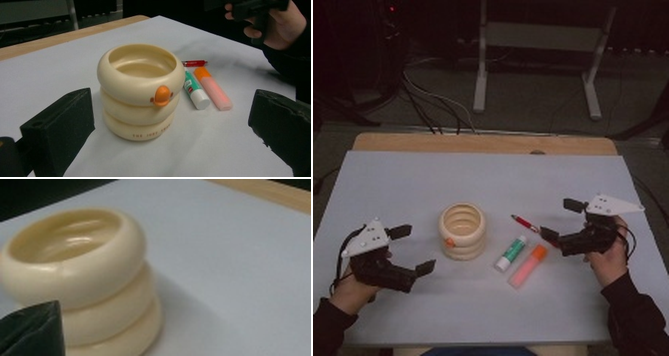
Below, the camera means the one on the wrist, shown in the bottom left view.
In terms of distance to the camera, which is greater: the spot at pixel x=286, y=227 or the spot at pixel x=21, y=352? the spot at pixel x=286, y=227
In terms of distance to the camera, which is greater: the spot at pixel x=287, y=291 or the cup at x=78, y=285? the spot at pixel x=287, y=291
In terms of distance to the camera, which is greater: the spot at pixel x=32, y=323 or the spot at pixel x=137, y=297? the spot at pixel x=137, y=297
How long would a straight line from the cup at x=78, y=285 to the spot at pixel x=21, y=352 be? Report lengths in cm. approximately 14.6 centimetres
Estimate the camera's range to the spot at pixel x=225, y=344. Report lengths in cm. approximately 26.6 centimetres
